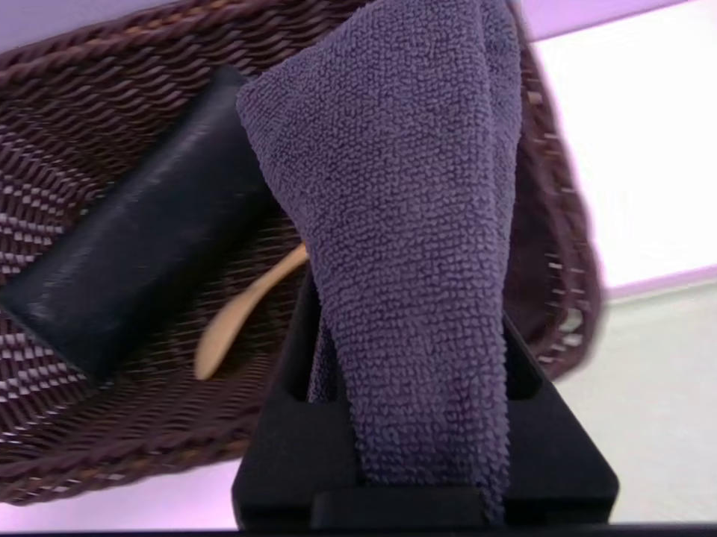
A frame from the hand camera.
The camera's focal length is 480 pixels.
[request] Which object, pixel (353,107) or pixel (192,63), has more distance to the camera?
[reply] That would be pixel (192,63).
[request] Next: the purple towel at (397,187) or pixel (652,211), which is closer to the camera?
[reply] The purple towel at (397,187) is closer to the camera.
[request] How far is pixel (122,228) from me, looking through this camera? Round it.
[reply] Estimated at 24 centimetres.
